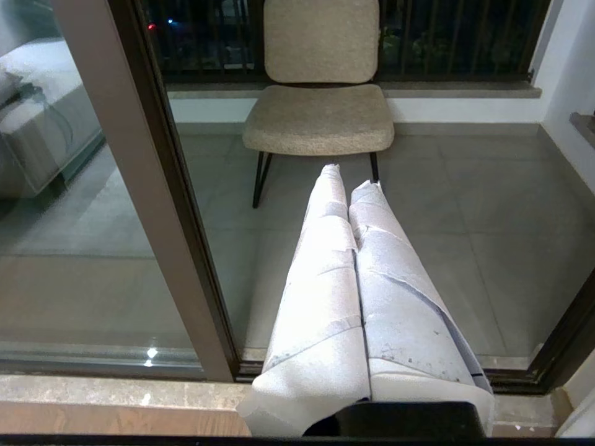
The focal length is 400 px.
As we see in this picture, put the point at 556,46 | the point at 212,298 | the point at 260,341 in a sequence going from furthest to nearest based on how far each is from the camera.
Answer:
the point at 556,46, the point at 260,341, the point at 212,298

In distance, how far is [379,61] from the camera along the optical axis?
2279 mm

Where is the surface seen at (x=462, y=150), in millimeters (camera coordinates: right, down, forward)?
(895, -391, 2157)

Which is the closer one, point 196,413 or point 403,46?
point 196,413

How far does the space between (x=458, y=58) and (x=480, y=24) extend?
0.19 m

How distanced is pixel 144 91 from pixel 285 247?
3.878 ft

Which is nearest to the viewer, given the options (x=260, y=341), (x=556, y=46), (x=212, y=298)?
(x=212, y=298)

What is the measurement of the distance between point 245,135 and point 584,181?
5.403 feet

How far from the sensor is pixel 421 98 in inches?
89.24

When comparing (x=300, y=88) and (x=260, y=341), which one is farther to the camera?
(x=300, y=88)

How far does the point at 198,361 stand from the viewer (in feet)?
4.16

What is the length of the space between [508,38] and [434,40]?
38.6 centimetres

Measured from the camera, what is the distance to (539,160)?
80.83 inches

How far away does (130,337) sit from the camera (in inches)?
48.39

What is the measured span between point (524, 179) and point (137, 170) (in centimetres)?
187.8

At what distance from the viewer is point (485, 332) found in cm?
140.5

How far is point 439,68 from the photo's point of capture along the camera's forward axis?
2.27 m

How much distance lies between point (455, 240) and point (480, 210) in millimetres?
239

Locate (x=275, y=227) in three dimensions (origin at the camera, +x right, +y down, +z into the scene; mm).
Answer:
(-102, 24, 1877)

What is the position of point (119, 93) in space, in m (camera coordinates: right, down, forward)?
(-0.278, -0.202, 0.642)

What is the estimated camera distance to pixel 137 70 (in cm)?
63.1

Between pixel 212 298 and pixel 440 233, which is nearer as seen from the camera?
pixel 212 298

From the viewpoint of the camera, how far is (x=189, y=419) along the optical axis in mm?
1200
